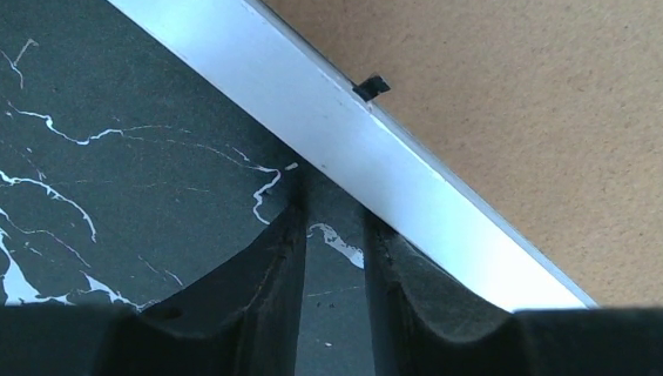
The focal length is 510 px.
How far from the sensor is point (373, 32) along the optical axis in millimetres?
101

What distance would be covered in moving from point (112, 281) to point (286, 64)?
0.348ft

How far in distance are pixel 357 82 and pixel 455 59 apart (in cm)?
2.1

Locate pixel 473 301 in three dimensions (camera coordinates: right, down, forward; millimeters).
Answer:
(23, 18, 82)

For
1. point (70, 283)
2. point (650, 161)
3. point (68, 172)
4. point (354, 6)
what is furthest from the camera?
point (70, 283)

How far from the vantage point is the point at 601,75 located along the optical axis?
10.7cm

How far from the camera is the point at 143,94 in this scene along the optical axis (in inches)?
5.15

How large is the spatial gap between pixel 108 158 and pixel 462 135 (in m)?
0.096

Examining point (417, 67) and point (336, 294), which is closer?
point (417, 67)

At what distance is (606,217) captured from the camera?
5.03 inches

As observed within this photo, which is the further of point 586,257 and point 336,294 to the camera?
point 336,294

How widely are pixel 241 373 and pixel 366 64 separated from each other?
2.63 inches

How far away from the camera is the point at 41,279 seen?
0.166 metres

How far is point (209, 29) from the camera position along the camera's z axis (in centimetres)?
9.6

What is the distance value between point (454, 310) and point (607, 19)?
69 millimetres

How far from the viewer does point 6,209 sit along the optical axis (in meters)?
0.151

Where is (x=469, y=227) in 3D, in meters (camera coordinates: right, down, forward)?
(0.034, 0.009, 0.123)

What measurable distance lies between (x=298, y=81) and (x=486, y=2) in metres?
0.041

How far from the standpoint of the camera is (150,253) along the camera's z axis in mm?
160

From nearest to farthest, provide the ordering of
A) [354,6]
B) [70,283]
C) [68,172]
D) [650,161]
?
[354,6] → [650,161] → [68,172] → [70,283]

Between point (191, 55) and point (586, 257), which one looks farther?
point (586, 257)

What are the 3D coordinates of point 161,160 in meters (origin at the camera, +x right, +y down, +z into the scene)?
(-0.047, -0.008, 0.142)

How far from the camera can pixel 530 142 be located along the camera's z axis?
0.116 meters
